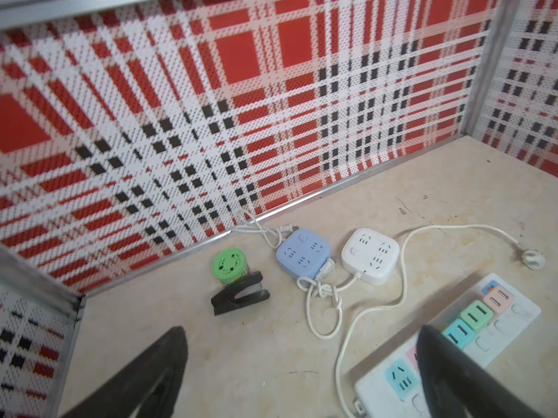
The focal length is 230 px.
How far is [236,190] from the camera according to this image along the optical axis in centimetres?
61.6

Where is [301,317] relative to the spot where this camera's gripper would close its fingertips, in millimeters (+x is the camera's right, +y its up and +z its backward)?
(34, -136, -337)

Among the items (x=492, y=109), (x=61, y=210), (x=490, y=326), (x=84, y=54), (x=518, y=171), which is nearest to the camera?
(x=490, y=326)

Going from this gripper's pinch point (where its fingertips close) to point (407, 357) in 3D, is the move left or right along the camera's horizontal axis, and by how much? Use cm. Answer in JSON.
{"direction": "right", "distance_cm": 17.7}

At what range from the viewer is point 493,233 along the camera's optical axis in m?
0.450

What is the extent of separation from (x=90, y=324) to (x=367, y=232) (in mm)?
598

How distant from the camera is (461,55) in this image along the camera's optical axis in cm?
58.8

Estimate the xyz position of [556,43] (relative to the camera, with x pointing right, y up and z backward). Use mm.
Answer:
(641, 359, -476)

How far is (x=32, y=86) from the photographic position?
0.375 meters

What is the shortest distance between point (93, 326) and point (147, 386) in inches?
22.81

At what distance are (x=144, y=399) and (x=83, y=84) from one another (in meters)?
0.470

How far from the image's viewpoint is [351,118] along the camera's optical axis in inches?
23.82

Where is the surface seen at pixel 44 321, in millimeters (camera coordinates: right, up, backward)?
(-486, -220, -546)

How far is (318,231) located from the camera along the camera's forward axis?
560mm

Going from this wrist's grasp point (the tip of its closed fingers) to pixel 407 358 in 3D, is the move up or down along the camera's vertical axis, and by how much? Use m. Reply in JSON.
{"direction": "down", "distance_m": 0.152}

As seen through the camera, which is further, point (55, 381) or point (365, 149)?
point (365, 149)

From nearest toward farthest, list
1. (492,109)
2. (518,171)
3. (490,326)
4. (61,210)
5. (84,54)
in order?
(490,326) < (84,54) < (61,210) < (518,171) < (492,109)

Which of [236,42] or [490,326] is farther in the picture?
[236,42]

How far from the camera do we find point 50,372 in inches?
20.37

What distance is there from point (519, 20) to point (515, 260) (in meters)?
0.566

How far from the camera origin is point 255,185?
628 millimetres

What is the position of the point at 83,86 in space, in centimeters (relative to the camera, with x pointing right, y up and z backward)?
(-29.9, 17.7, -39.4)

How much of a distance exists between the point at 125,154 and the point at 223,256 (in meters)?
0.258

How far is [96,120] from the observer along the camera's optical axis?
1.396ft

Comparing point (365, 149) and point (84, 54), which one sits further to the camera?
point (365, 149)

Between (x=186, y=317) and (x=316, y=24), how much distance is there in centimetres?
59.1

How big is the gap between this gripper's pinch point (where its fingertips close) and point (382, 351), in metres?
0.351
